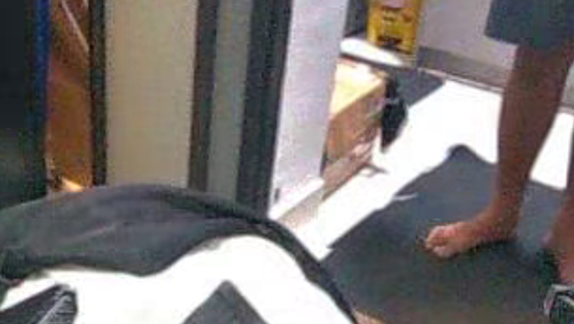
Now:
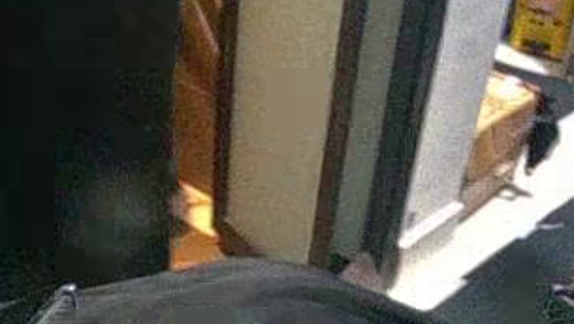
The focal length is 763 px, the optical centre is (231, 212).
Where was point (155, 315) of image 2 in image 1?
[31, 218]
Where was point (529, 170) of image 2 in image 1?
[384, 149]
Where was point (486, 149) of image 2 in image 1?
[343, 130]
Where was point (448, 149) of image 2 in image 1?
[305, 129]
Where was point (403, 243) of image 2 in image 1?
[272, 217]
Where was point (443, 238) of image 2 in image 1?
[309, 212]
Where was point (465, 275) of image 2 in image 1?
[331, 244]
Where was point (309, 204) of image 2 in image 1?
[182, 183]
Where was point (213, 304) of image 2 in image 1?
[79, 207]
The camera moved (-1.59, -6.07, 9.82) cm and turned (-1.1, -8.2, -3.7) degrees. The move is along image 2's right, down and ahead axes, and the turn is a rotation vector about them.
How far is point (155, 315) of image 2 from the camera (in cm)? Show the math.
In image 1: (31, 218)
Lens distortion: small
With the camera's turn undone = (31, 218) rotated by (1.1, 8.2, 3.7) degrees = (145, 194)
Parallax in y = 194 − 315 = -121 px
Pixels from centre = 194 − 212 = -18 px
Depth = (focal length × move down − pixels from centre × move ahead) ÷ parallax = (763 × (-6.07) − (-18) × 9.82) ÷ (-121) = (-4631.41 − (-176.76)) ÷ (-121) = -4454.65 ÷ (-121) = 36.8 cm
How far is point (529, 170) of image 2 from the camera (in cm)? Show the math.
In image 1: (384, 149)
Lens distortion: small
With the camera's turn undone = (384, 149) rotated by (1.1, 8.2, 3.7) degrees = (507, 145)
Parallax in y = 145 − 170 = -25 px
Pixels from centre = 145 − 212 = -67 px
Depth = (focal length × move down − pixels from centre × move ahead) ÷ parallax = (763 × (-6.07) − (-67) × 9.82) ÷ (-25) = (-4631.41 − (-657.94)) ÷ (-25) = -3973.47 ÷ (-25) = 158.9 cm
